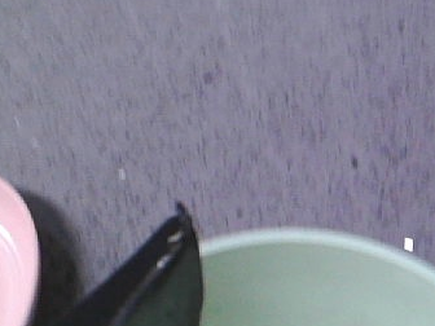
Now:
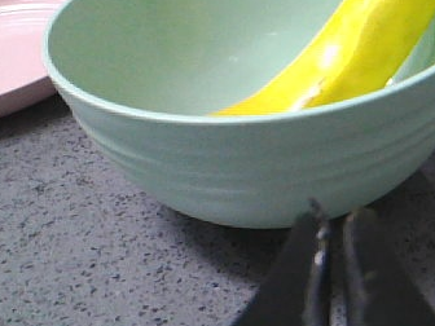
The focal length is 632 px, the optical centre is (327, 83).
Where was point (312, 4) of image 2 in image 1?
[313, 317]
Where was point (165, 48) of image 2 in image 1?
out of view
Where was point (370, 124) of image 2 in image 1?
out of view
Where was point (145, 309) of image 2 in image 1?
out of view
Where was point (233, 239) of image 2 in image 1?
out of view
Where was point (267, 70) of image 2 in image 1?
out of view
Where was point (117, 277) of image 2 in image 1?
out of view
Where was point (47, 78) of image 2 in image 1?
out of view
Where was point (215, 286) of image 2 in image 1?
out of view
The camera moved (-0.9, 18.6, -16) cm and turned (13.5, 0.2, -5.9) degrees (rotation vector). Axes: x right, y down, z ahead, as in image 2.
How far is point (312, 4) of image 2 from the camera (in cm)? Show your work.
Same point in image 1: (313, 317)
Lens distortion: small
Corrected for the turn = (313, 317) rotated by (-13.5, -0.2, 5.9) degrees = (273, 503)
Parallax in y = 503 - 4 = 499 px
Pixels from centre = 503 - 83 = 420 px
Depth = (focal length × move down - pixels from centre × move ahead) / parallax = (632 × 18.6 - 420 × (-16)) / 499 = (11755.2 - (-6720)) / 499 = 18475.2 / 499 = 37.0 cm
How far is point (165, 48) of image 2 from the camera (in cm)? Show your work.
Same point in image 1: out of view, so can't triangulate
Depth ≈ 35.3 cm
